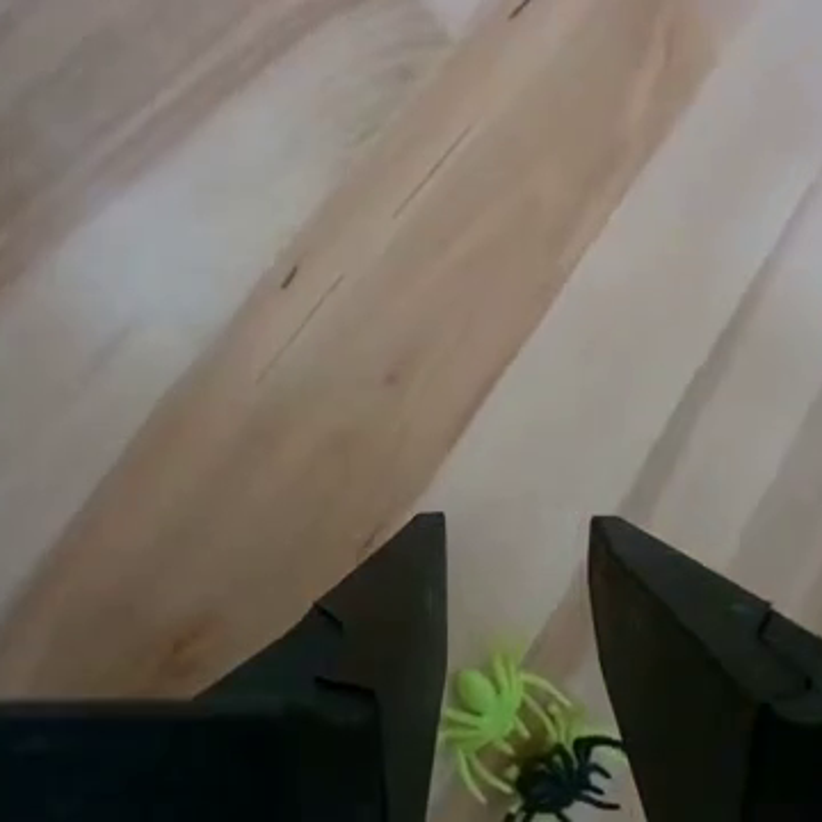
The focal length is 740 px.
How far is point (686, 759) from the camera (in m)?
0.07
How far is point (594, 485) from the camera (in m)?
0.15
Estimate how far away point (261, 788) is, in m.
0.04
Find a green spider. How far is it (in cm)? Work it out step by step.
Pixel: (480, 727)
Opposite edges: (459, 772), (526, 671)
Apparent size = √((526 − 459)² + (772 − 671)²) = 121 px
True size ≈ 2.2 cm
Depth = focal length × true size ÷ apparent size = 740 × 2.2 ÷ 121 = 13.5 cm
